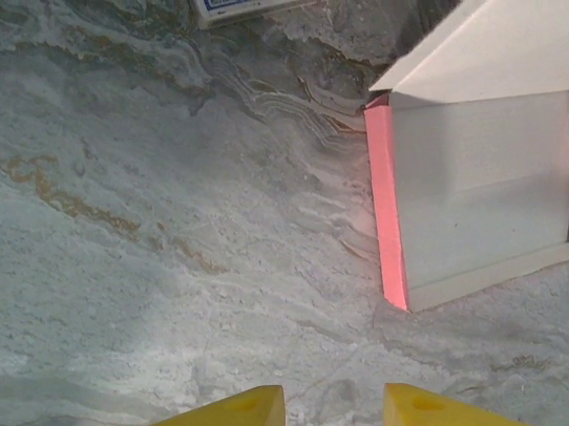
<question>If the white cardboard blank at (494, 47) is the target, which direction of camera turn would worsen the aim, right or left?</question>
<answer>left</answer>
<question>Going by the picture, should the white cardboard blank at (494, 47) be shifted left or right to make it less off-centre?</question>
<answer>left</answer>
